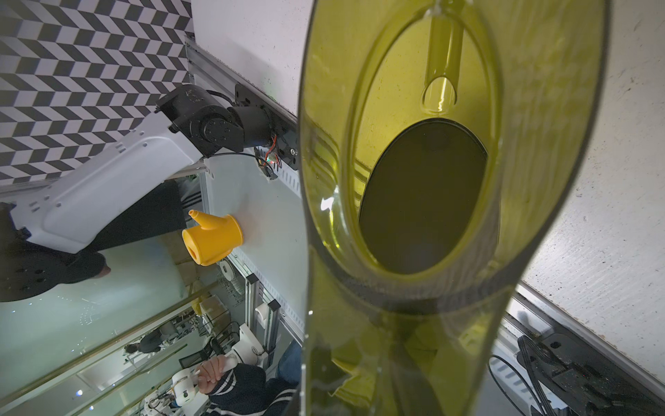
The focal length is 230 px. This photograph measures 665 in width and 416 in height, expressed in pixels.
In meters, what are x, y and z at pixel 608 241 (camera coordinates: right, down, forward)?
(0.226, 0.020, 0.198)

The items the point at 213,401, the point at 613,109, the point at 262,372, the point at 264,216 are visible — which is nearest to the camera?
the point at 613,109

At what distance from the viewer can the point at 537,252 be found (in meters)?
0.224

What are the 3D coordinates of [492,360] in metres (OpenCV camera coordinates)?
(0.186, 0.170, 0.294)

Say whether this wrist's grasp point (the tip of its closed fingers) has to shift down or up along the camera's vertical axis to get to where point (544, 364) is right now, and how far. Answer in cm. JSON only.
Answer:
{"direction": "down", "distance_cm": 9.5}

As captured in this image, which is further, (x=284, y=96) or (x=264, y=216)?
(x=264, y=216)

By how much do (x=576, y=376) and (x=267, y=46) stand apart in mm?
543

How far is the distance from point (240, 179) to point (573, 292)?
1.891 ft

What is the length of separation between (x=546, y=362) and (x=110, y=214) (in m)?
0.529

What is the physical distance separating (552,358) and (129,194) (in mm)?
517

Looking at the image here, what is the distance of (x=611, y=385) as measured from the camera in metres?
0.210

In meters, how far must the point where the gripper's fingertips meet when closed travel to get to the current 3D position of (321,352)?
0.010

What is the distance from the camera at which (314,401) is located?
68mm

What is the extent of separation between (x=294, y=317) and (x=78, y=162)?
0.561m

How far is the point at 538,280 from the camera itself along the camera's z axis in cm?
23.9

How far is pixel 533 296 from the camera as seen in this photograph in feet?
0.808

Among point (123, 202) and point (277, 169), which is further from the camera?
point (277, 169)

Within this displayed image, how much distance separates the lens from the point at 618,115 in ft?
0.569

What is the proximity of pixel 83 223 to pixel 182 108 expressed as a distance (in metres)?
0.172

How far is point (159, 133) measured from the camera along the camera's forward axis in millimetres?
287

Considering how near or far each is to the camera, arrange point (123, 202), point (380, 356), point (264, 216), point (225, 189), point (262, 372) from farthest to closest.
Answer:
point (262, 372), point (225, 189), point (264, 216), point (123, 202), point (380, 356)

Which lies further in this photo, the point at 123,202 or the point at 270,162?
the point at 270,162

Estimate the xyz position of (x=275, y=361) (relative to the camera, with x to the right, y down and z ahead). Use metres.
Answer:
(-0.245, 0.480, 0.823)

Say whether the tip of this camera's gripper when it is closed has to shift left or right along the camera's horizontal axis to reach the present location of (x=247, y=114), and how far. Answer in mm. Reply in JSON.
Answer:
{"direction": "left", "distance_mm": 153}

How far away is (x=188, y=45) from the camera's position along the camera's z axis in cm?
49.1

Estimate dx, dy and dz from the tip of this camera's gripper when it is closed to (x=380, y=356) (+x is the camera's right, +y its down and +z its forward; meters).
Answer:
(0.016, 0.010, 0.012)

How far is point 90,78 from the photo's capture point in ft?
1.417
